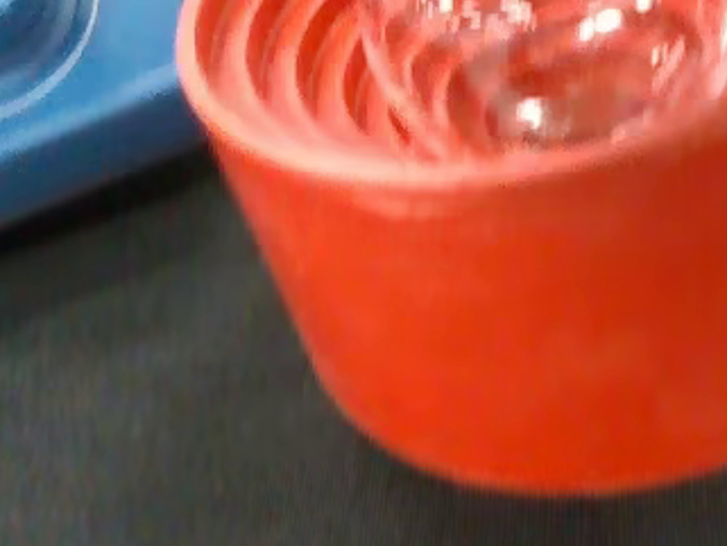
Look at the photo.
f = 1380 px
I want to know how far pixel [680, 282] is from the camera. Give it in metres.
0.146 metres.
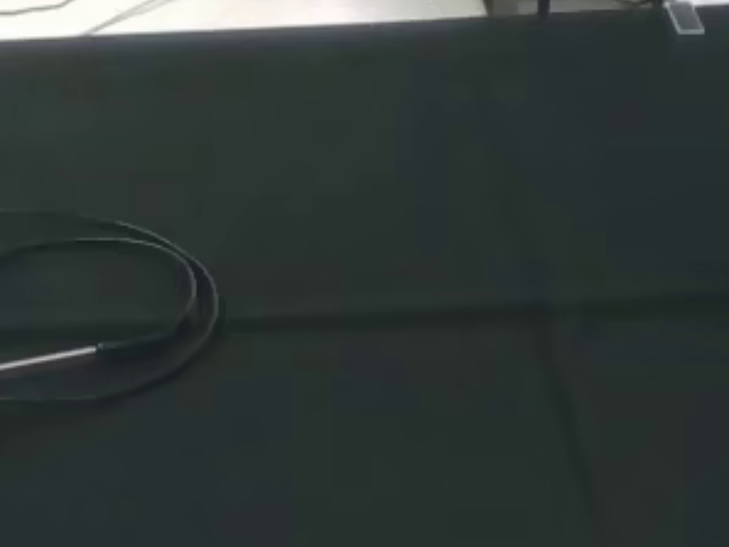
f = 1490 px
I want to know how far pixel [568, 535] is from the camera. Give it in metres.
0.678 metres.
